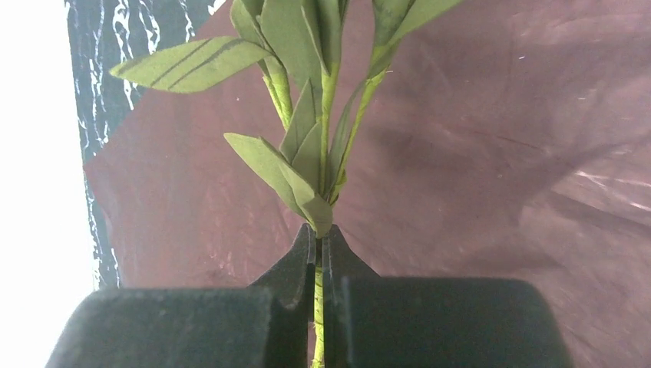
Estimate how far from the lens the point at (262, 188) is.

around 10.9 inches

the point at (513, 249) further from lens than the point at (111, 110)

no

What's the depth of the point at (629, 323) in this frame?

around 6.6 inches

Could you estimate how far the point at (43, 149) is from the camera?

around 18.6 inches

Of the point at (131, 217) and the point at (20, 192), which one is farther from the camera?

the point at (20, 192)

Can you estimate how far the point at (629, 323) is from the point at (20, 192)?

around 26.1 inches

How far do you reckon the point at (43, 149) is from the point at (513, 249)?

around 23.4 inches

